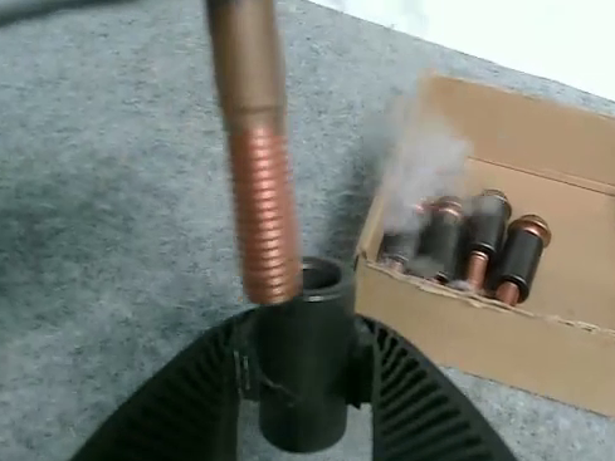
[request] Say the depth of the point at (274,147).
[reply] Approx. 9.2 centimetres
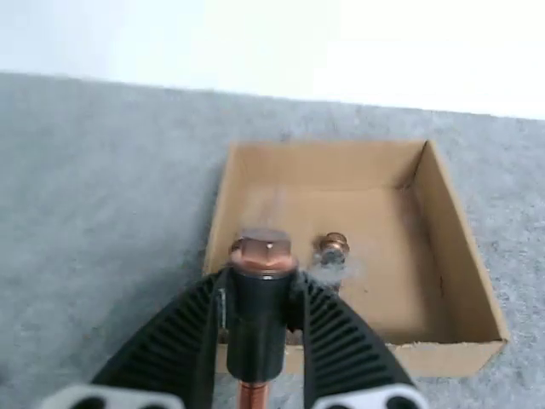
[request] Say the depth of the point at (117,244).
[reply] Approx. 30.4 centimetres
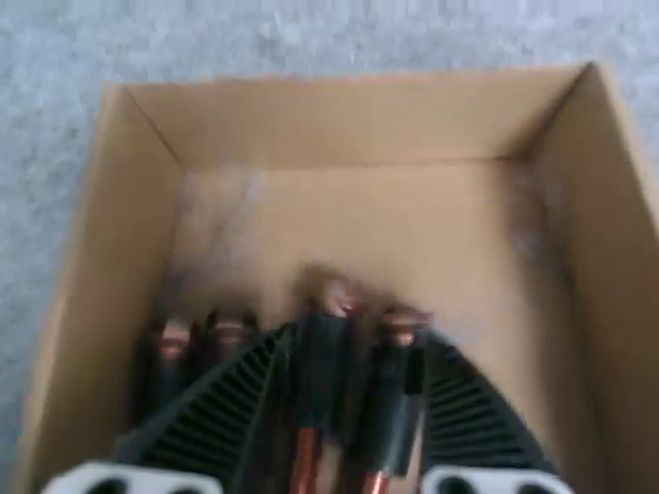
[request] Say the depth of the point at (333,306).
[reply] Approx. 14.1 centimetres
